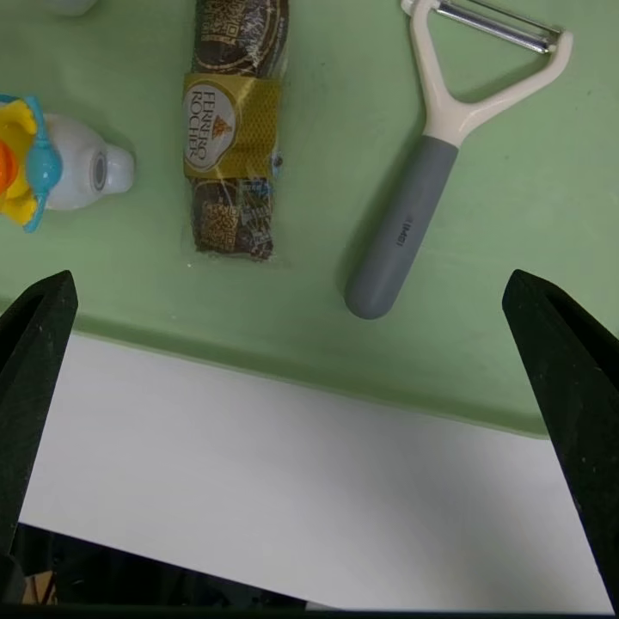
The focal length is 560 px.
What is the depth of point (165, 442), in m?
0.319
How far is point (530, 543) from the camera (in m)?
0.298
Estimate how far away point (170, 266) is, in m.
0.289
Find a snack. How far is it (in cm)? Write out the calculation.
Location: (233, 87)
Endpoints: (187, 124), (277, 130)
Size in pixels = √((277 − 187)² + (130 − 124)²) = 90 px
True size ≈ 3.9 cm
Distance from the camera = focal length × true size ÷ size in pixels = 560 × 3.9 ÷ 90 = 24.3 cm
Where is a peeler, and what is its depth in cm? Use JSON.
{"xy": [455, 117], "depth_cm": 23.5}
